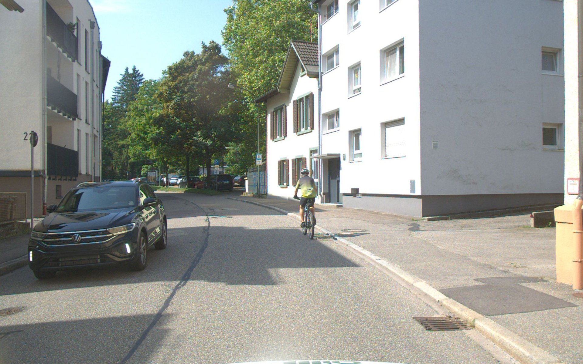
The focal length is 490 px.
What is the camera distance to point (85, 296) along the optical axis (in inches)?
268

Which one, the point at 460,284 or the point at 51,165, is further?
the point at 51,165

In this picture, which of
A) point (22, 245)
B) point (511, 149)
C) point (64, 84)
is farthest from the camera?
point (64, 84)

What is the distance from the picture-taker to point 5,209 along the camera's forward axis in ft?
43.0

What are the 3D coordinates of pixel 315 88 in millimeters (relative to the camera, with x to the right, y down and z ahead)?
(1059, -4678, 26460)

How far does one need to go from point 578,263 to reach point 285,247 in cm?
630

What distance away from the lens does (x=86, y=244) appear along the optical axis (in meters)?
8.34

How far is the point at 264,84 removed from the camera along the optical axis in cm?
4396

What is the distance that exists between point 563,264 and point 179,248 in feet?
25.0

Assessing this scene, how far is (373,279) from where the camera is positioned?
7557mm

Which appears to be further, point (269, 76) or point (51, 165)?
point (269, 76)

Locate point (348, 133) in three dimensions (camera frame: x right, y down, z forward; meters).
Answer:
(2.39, -2.01, 22.54)

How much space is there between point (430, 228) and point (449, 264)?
625 centimetres

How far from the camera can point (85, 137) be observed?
27403 millimetres

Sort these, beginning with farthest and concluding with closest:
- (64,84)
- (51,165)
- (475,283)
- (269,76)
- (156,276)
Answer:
1. (269,76)
2. (64,84)
3. (51,165)
4. (156,276)
5. (475,283)

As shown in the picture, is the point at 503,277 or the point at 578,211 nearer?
the point at 578,211

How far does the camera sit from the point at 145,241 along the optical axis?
28.7 feet

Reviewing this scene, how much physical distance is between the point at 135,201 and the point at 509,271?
24.4ft

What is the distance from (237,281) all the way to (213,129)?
3752 cm

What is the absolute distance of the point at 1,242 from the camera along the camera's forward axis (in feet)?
39.9

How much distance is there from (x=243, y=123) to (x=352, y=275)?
132 ft

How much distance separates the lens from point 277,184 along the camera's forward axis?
32.7m

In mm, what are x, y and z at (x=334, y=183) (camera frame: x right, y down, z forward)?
(1950, 201, 25010)
